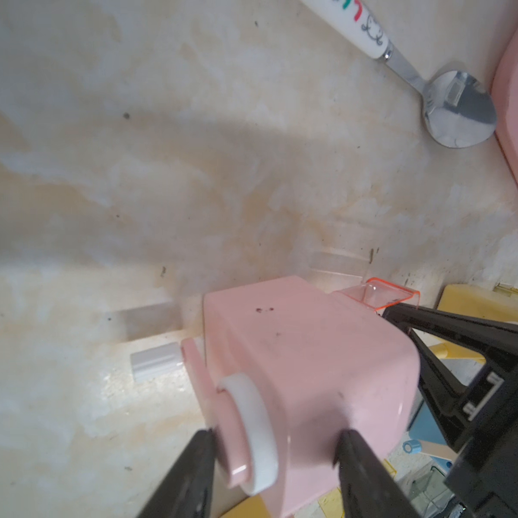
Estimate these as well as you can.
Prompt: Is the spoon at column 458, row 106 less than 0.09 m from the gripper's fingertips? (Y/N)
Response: N.

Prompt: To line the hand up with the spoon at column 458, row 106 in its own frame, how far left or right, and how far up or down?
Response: Right: 0.114 m, up: 0.090 m.

